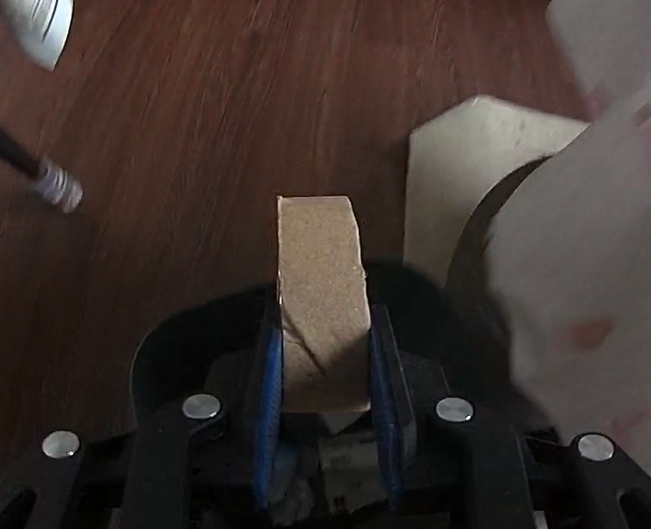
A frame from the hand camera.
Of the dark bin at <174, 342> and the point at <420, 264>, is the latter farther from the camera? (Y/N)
Y
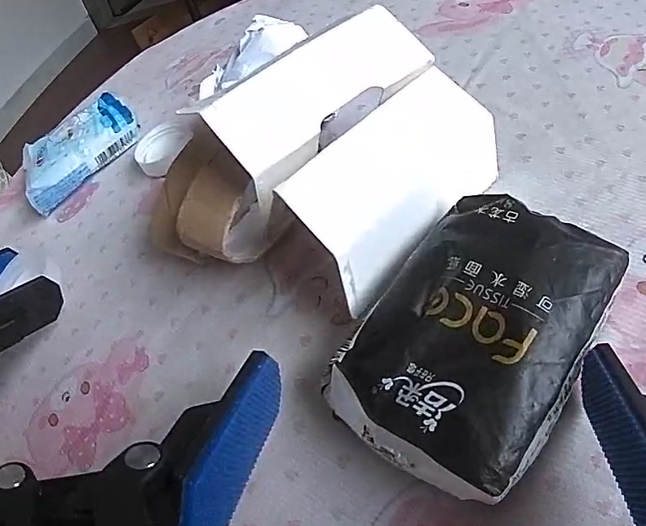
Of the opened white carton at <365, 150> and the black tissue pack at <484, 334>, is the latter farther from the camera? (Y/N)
N
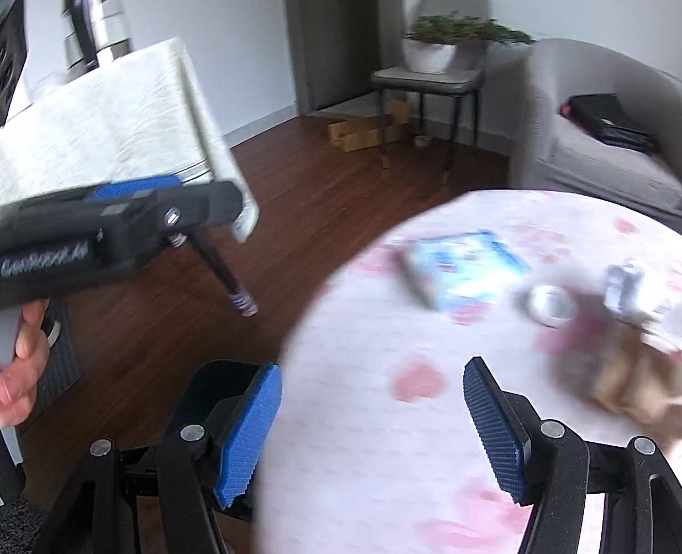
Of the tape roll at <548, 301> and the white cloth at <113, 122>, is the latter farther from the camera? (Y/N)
Y
